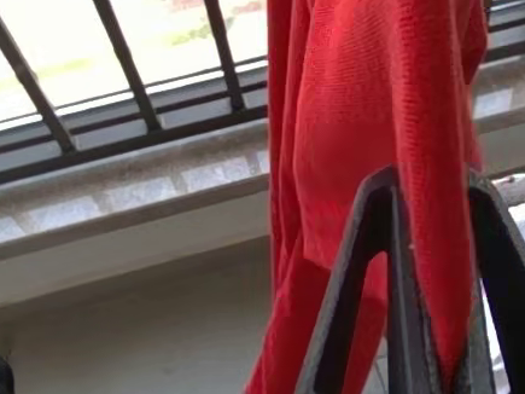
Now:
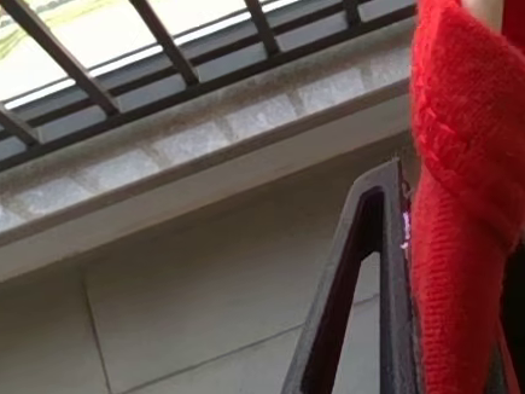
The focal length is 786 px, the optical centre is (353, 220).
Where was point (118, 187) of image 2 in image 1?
[60, 227]
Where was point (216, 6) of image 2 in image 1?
[192, 63]
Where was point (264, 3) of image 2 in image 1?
[238, 63]
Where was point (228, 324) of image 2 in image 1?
[159, 392]
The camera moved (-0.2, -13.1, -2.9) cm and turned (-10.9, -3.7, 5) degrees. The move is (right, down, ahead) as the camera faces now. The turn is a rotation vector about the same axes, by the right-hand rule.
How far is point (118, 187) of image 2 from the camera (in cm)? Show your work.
In image 1: (60, 227)
Lens distortion: small
With the camera's turn undone = (60, 227) rotated by (10.9, 3.7, -5) degrees = (108, 101)
Shift in y = 101 - 187 = -86 px
Pixels from centre = 101 - 220 = -119 px
Depth = (focal length * move down - pixels from centre * move ahead) / shift = (786 * (-13.1) - (-119) * (-2.9)) / (-86) = (-10296.6 - 345.1) / (-86) = -10641.7 / (-86) = 123.7 cm
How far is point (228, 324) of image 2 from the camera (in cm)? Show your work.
In image 1: (159, 392)
Lens distortion: small
With the camera's turn undone = (159, 392) rotated by (10.9, 3.7, -5) degrees = (225, 252)
Shift in y = 252 - 324 = -72 px
Pixels from centre = 252 - 220 = 32 px
Depth = (focal length * move down - pixels from centre * move ahead) / shift = (786 * (-13.1) - 32 * (-2.9)) / (-72) = (-10296.6 - (-92.8)) / (-72) = -10203.8 / (-72) = 141.7 cm
